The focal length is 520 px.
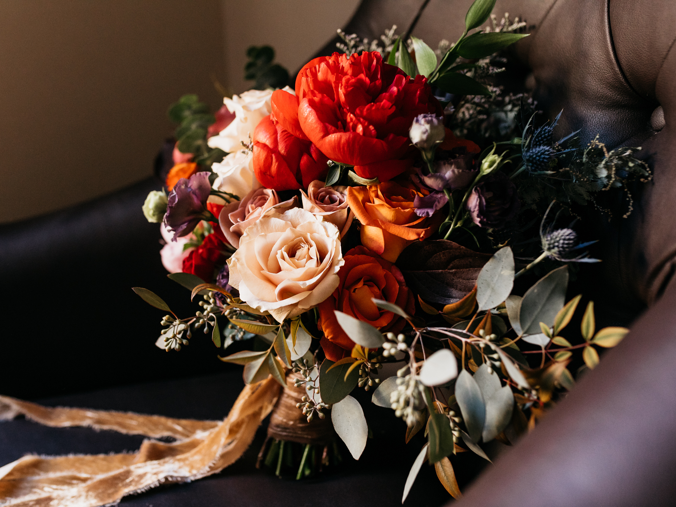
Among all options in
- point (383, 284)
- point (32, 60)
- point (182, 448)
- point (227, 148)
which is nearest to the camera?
point (383, 284)

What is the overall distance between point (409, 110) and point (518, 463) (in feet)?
0.89

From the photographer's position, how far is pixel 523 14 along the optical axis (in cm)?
61

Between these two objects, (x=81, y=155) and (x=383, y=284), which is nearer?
(x=383, y=284)

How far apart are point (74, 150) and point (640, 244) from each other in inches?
48.6

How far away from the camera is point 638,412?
0.91 feet

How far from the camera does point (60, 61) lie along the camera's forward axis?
3.89 ft

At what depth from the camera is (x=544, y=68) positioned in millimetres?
587

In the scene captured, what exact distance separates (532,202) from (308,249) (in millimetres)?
198

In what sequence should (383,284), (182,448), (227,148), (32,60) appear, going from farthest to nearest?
(32,60) > (182,448) > (227,148) > (383,284)

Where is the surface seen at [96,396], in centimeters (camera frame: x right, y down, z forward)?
(-38, 22, 81)

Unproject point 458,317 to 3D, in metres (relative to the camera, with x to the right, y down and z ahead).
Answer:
(0.10, 0.05, 0.43)

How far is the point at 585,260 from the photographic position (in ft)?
1.21

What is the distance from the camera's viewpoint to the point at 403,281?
17.0 inches

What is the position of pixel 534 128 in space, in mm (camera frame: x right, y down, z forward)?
(198, -126, 533)

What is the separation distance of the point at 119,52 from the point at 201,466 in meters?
1.06

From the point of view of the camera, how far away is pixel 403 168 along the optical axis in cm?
44

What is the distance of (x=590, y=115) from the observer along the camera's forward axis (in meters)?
0.51

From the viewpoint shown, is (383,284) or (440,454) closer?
(440,454)

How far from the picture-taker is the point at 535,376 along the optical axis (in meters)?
0.37

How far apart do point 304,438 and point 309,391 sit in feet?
0.54

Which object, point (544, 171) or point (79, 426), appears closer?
point (544, 171)

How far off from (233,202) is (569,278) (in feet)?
1.03
